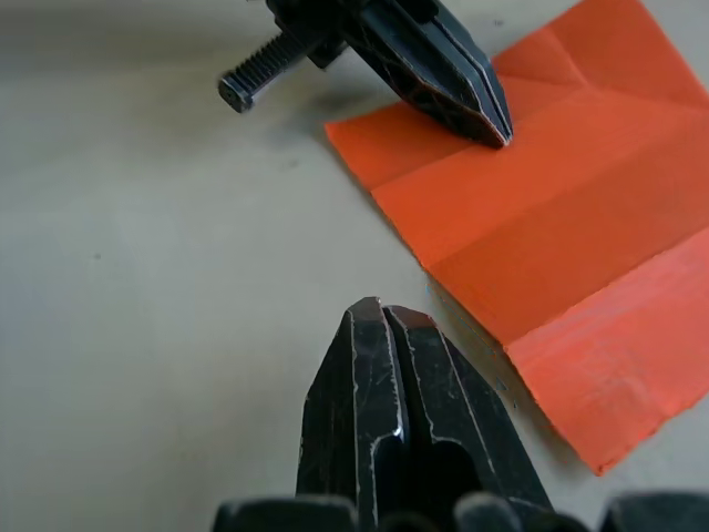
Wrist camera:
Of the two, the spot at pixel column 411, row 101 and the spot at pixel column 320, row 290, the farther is the spot at pixel column 411, row 101.
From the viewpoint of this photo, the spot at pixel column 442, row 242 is 5.7 inches away.
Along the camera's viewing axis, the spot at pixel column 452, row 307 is 5.4 inches out.
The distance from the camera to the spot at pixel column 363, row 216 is 6.2 inches.
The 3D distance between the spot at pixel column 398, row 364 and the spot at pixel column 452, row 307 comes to 2.8 inches.
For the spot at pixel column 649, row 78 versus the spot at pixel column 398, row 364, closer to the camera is the spot at pixel column 398, row 364.
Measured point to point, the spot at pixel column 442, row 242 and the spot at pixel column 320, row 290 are 1.7 inches apart.
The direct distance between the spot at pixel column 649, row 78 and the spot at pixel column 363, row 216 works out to 5.3 inches.
